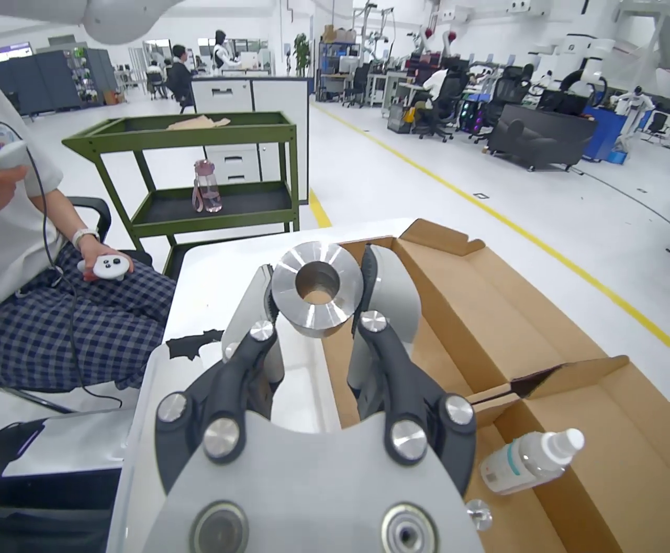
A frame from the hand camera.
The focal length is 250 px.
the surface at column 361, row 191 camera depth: 230.3 cm.
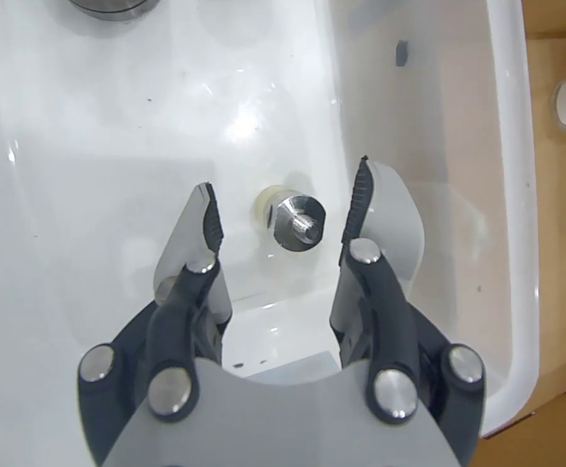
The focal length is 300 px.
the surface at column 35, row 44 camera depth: 13.0 cm.
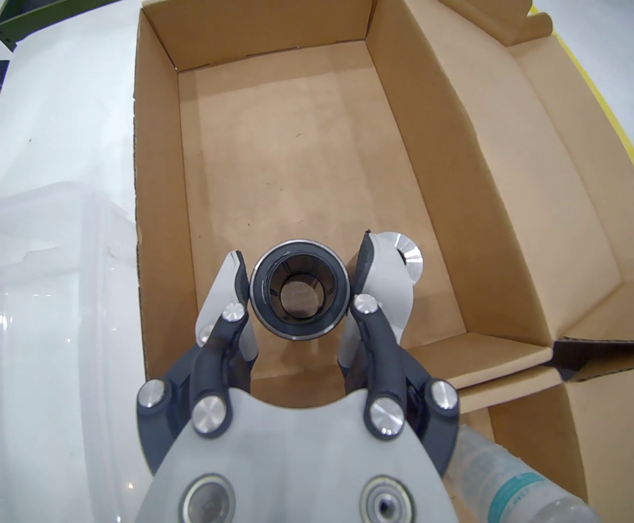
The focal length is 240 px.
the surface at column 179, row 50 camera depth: 21.6 cm.
